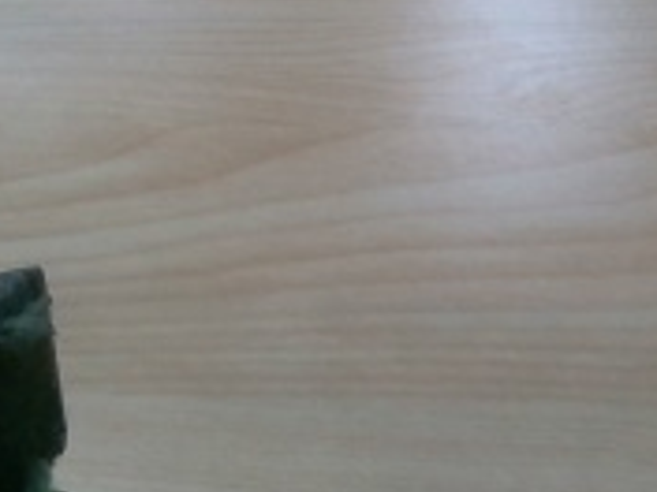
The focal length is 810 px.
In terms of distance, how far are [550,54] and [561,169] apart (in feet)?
0.168

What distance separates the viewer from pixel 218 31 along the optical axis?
10.28 inches

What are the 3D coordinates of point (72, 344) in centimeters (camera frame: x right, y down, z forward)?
(-5.5, 2.2, 18.2)

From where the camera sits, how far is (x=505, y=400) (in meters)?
0.162

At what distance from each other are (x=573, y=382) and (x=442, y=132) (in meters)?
0.083

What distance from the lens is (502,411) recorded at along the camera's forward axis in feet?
0.525

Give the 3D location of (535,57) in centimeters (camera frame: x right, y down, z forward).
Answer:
(6.2, -5.6, 23.8)

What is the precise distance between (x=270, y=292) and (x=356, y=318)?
0.070 feet

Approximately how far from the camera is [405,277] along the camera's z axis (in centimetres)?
18.6

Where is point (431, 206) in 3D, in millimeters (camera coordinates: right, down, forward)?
(26, -10, 200)

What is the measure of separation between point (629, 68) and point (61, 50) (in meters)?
0.174

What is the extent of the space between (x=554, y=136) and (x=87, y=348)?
0.421 feet

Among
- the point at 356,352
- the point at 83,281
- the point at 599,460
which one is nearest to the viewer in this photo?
the point at 599,460

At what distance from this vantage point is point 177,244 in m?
0.200

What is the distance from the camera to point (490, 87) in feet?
0.754

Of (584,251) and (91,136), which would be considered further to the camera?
(91,136)

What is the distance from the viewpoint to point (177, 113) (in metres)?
0.234

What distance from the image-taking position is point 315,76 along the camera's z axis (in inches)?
9.47

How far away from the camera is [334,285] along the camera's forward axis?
0.612ft

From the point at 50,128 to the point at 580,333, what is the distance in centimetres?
15.6

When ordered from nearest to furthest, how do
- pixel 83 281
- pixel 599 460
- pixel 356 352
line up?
pixel 599 460 < pixel 356 352 < pixel 83 281

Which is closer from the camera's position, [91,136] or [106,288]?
[106,288]
